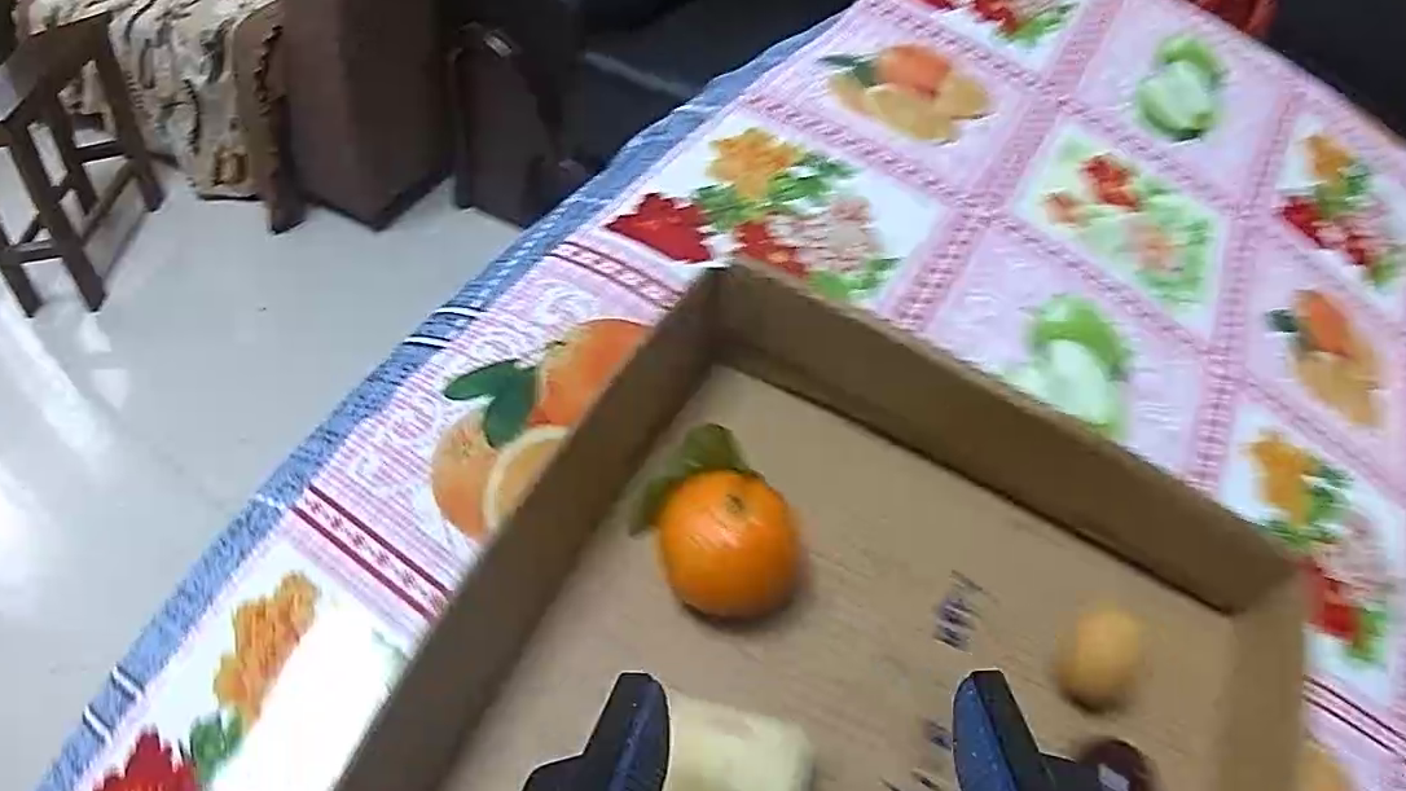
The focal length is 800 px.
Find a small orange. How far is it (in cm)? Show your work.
Location: (729, 534)
Endpoints: (729, 471), (729, 618)
Size in pixels = 618 - 471 = 147 px
Actual size ≈ 3.5 cm
Depth = focal length * actual size / size in pixels = 800 * 3.5 / 147 = 19.0 cm
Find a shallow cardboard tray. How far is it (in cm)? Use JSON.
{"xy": [966, 517], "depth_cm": 23.2}
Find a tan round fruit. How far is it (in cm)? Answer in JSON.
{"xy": [1103, 645], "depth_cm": 19.7}
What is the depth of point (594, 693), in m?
0.18
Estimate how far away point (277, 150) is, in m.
1.09
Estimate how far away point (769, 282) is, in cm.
21.4
